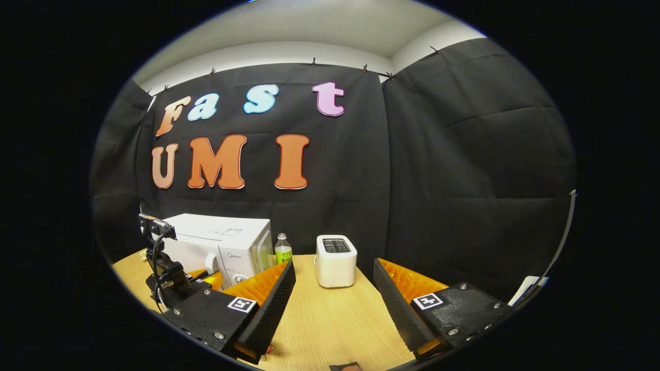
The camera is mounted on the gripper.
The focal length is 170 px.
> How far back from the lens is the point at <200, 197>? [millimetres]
It's roughly 704 millimetres from the lens.
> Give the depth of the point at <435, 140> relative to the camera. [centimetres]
69.0 centimetres or so.
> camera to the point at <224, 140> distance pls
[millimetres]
It's roughly 730 millimetres from the lens.
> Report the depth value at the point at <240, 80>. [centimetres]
I'd say 72.3 centimetres.
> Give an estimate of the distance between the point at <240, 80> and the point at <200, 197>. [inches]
Roughly 34.0 inches.
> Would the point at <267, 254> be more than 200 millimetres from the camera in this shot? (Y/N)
Y.
